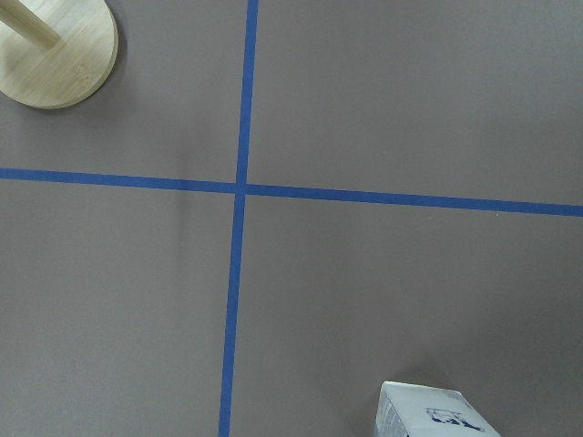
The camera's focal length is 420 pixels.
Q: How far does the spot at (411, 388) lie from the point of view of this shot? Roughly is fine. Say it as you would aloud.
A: fifteen inches
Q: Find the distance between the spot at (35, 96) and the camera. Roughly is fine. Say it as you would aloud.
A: fifteen inches
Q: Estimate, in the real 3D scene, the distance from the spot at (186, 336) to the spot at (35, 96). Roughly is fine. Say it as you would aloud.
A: ten inches
